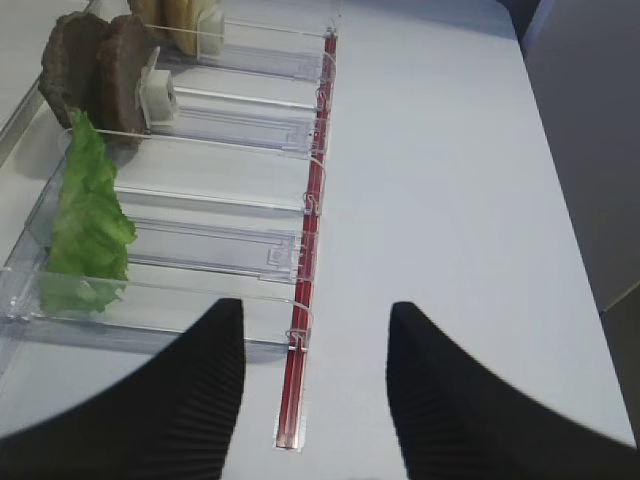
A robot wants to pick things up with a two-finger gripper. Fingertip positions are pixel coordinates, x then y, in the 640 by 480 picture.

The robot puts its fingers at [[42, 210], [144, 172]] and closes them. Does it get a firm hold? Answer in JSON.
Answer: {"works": true}

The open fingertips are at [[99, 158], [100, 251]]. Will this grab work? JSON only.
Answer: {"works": false, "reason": "finger_hits_object"}

